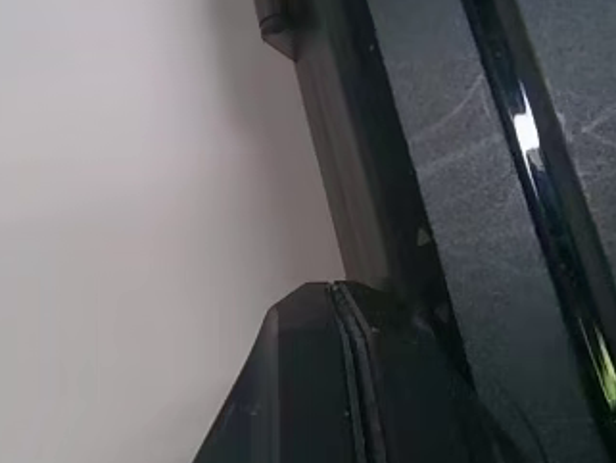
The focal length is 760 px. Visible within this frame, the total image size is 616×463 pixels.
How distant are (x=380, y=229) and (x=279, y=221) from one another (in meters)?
0.033

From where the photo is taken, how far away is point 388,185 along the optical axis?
94mm

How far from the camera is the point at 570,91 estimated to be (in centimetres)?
10.0

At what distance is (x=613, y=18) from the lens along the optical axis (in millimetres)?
105

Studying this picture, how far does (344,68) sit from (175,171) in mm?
38

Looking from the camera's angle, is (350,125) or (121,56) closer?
(350,125)

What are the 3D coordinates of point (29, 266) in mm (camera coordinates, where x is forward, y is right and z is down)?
(116, -44, 5)

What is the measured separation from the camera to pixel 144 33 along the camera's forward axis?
134 millimetres

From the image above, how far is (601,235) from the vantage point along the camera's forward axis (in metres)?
0.094

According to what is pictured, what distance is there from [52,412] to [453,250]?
61 mm

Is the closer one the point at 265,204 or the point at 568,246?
the point at 568,246

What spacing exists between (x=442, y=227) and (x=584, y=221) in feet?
0.058

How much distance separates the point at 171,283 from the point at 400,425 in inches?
2.33

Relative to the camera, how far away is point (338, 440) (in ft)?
0.213

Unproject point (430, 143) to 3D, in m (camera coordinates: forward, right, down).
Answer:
(0.096, 0.015, -0.011)

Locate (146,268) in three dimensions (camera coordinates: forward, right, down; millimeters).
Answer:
(118, -25, 6)

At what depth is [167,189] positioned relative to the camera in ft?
0.405

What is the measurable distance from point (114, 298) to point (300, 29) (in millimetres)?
50

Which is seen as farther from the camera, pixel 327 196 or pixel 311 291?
pixel 327 196

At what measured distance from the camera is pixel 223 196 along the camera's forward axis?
4.89 inches

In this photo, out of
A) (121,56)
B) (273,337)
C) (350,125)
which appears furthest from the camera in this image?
(121,56)

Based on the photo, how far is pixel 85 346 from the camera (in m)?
0.112

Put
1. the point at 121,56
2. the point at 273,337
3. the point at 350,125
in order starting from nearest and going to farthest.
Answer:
1. the point at 273,337
2. the point at 350,125
3. the point at 121,56
